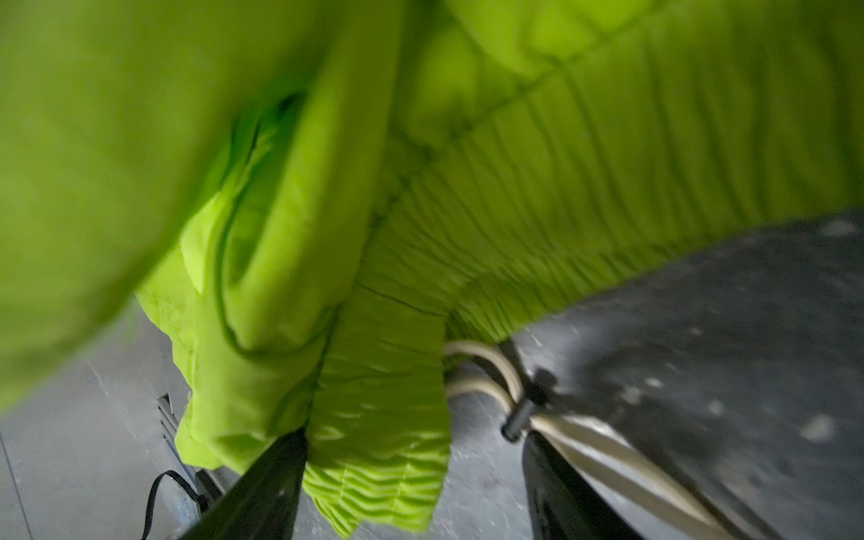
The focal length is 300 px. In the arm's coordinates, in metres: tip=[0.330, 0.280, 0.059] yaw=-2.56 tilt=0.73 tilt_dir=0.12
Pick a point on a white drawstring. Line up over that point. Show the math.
White drawstring: at (694, 522)
Where the gripper would land: (426, 428)
Gap right in the image ≈ 0.072 m
Gap up in the image ≈ -0.020 m
Image right, in the arm's axes = (cos(yaw), sin(yaw)) = (cos(-2.56), sin(-2.56)) = (-0.836, -0.549)
Image up, in the arm's axes = (-sin(yaw), cos(yaw)) = (0.549, -0.836)
Move = gap right × image right + gap up × image up = 0.072 × (-0.836, -0.549) + (-0.020) × (0.549, -0.836) = (-0.071, -0.023) m
Target = tip + move = (0.330, 0.280) + (-0.071, -0.023) = (0.259, 0.257) m
Distance to move = √((-0.071)² + (-0.023)²) = 0.075 m
Lined up before the move (within 0.02 m)? 0.075 ≥ 0.02, so no
